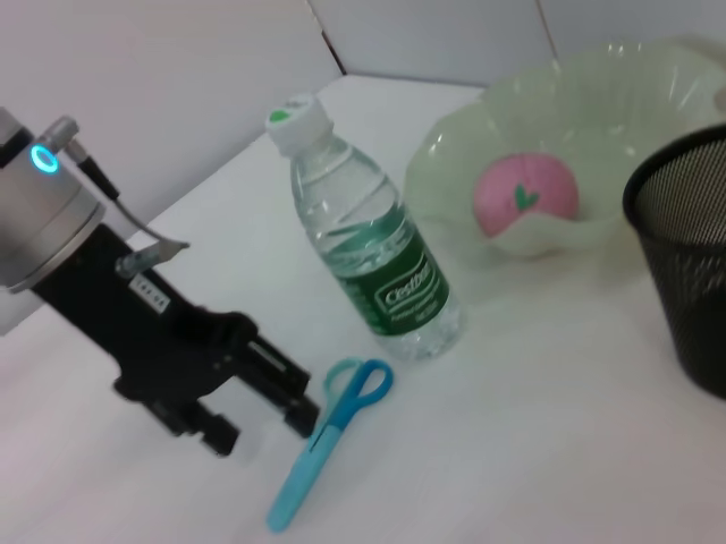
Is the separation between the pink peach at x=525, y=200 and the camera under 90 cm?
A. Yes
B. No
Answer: A
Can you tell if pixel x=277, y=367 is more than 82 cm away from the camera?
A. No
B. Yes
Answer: A
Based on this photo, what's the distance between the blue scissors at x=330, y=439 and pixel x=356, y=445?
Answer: 1.6 cm.
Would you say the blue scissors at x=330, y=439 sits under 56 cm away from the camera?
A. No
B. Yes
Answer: B
